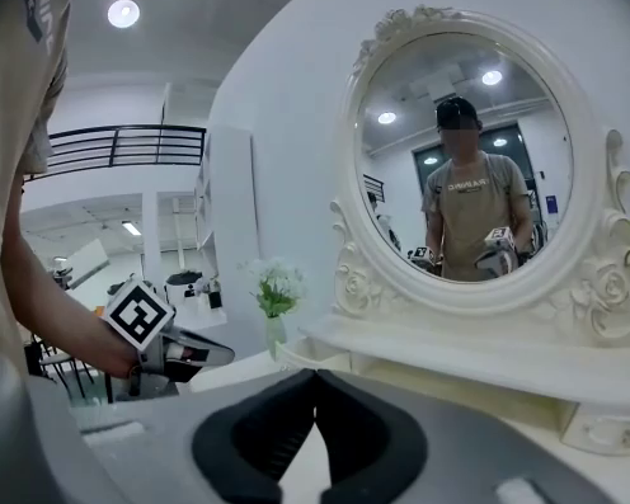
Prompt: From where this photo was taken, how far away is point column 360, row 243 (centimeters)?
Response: 46 cm

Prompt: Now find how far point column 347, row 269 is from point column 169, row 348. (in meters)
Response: 0.43 m

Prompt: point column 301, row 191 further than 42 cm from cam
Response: yes

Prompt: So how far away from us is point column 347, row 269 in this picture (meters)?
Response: 0.51 m

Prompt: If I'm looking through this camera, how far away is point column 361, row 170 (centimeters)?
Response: 49 cm

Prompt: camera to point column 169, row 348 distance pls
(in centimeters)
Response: 20 cm

